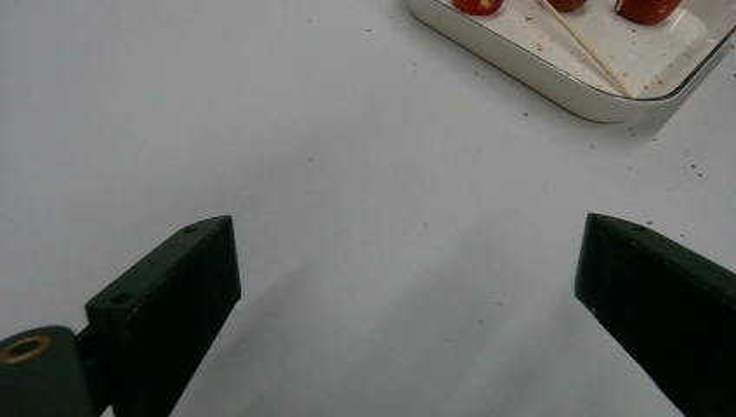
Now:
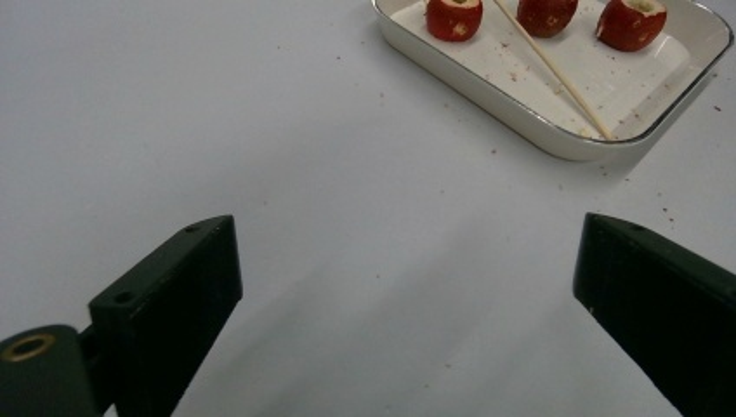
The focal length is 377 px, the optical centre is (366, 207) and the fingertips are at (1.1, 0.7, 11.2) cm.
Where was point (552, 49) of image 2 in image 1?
[575, 22]
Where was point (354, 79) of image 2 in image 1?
[386, 49]
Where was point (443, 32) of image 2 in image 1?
[469, 6]
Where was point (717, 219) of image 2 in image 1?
out of view
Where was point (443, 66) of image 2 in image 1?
[472, 34]
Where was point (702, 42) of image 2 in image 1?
[717, 15]
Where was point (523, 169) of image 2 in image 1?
[554, 130]
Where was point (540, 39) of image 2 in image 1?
[562, 12]
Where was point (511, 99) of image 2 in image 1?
[542, 61]
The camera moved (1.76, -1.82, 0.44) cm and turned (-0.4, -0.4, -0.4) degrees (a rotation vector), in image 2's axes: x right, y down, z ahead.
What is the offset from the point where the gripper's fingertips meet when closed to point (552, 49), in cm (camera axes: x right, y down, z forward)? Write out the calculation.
Match in image 1: (575, 22)
Lens distortion: small
With the camera's turn undone = (575, 22) rotated by (0.4, 0.4, 0.4) degrees = (580, 19)
Shift in y = 19 - 49 = -30 px
Pixels from centre = 19 - 207 = -188 px
Depth = (focal length · move down - pixels from centre · move ahead) / shift = (377 · (-1.82) - (-188) · 0.44) / (-30) = (-686.14 - (-82.72)) / (-30) = -603.42 / (-30) = 20.1 cm
Right of the camera = (x - centre x) · depth / focal length = (552 - 366) · 20.1 / 377 = 9.9 cm
Down from the camera = (y - centre y) · depth / focal length = (49 - 207) · 20.1 / 377 = -8.4 cm
From the fingertips = (right, down, depth) - fingertips = (9.9, -8.4, 20.1) - (1.1, 0.7, 11.2) = (8.8, -9.1, 8.9) cm
Would the fingertips close on that exact spot? no
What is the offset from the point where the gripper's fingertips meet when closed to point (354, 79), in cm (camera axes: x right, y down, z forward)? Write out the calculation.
Match in image 1: (386, 49)
Lens distortion: small
With the camera's turn undone = (386, 49) rotated by (0.4, 0.4, 0.4) degrees = (390, 46)
Shift in x = 390 - 354 = 36 px
Pixels from centre = 390 - 366 = 24 px
Depth = (focal length · move right - pixels from centre · move ahead) / shift = (377 · 1.76 - 24 · 0.44) / 36 = (663.52 - 10.56) / 36 = 652.96 / 36 = 18.1 cm
Right of the camera = (x - centre x) · depth / focal length = (354 - 366) · 18.1 / 377 = -0.6 cm
Down from the camera = (y - centre y) · depth / focal length = (79 - 207) · 18.1 / 377 = -6.1 cm
From the fingertips = (right, down, depth) - fingertips = (-0.6, -6.1, 18.1) - (1.1, 0.7, 11.2) = (-1.7, -6.8, 6.9) cm
Would the fingertips close on that exact spot? no
